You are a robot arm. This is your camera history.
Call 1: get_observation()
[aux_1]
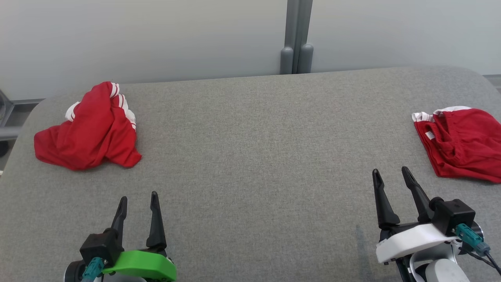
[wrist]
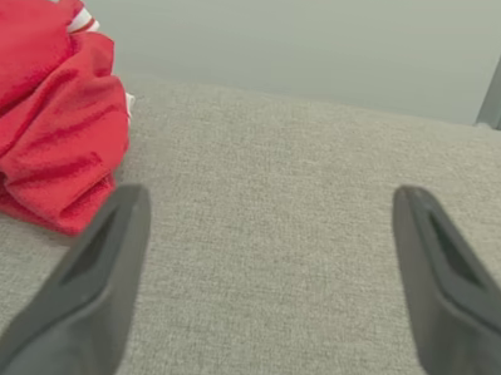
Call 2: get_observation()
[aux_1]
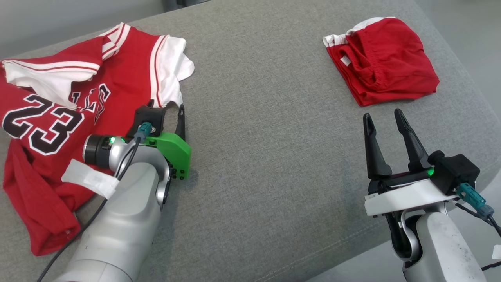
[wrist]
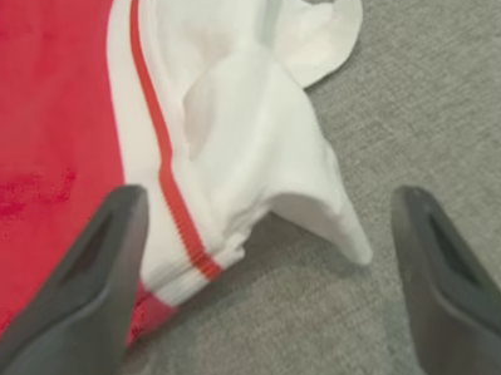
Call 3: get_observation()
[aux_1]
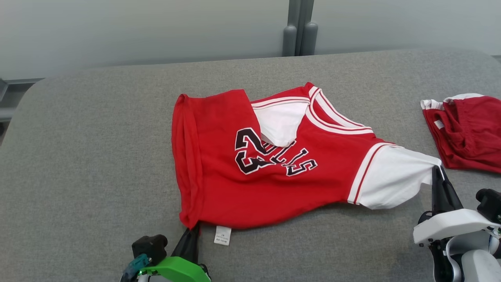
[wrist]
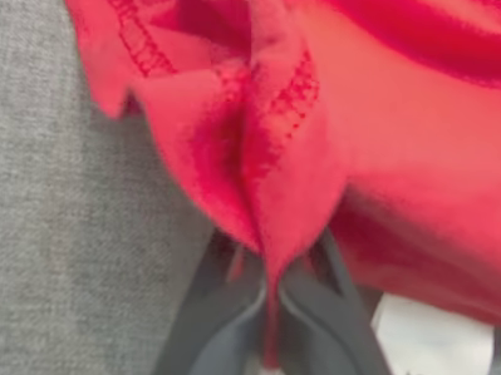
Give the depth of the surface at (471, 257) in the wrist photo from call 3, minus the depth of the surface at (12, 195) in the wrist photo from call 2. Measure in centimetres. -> -2.1 cm.
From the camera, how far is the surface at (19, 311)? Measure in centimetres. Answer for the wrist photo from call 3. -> Approximately 11.5 cm.
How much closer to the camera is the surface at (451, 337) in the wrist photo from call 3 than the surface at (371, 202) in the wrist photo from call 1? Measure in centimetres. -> 20.7 cm.
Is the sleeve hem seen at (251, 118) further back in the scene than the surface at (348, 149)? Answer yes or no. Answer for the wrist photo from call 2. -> No.
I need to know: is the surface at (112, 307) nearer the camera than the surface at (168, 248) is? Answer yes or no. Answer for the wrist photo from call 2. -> Yes.
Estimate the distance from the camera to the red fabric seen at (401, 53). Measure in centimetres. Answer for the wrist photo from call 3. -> Approximately 18.5 cm.
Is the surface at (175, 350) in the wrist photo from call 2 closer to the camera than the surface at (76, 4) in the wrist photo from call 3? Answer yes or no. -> Yes.
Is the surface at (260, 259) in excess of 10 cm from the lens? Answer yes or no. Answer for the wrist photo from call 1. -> Yes.
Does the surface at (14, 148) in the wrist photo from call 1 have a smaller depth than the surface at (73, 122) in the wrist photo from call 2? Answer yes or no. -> No.
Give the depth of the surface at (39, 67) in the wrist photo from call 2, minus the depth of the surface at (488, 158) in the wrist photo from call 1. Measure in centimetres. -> -23.1 cm.
